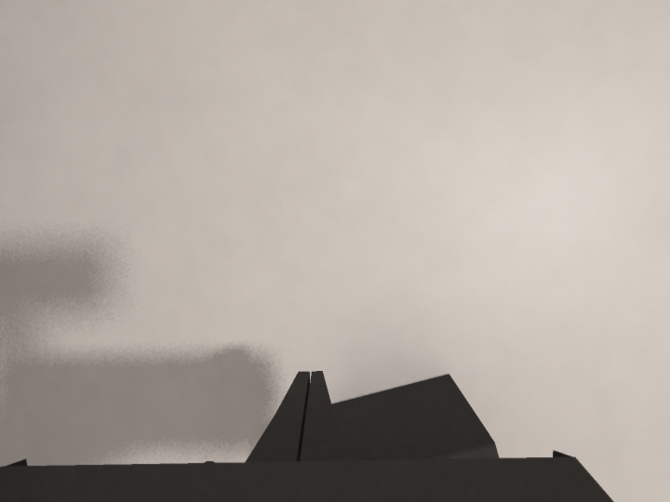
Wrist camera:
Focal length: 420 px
From this vantage point, how far off is the box located at (x=414, y=424)?
A: 8 centimetres
B: 12 centimetres
C: 19 centimetres
C: 19 centimetres
If I'm looking through this camera, how far away is pixel (x=380, y=455)?
A: 9 centimetres
B: 59 centimetres
C: 32 centimetres
D: 17 centimetres
D: 17 centimetres
How far from pixel (x=64, y=52) is pixel (x=497, y=252)?
A: 27 centimetres
B: 58 centimetres
C: 12 centimetres
A: 27 centimetres
Give the 3D distance separating pixel (x=157, y=144) and pixel (x=502, y=226).
A: 20 centimetres
B: 10 centimetres
A: 20 centimetres
What depth would a depth sensor at the camera report for pixel (x=64, y=52)?
A: 24 centimetres
B: 13 centimetres
A: 24 centimetres
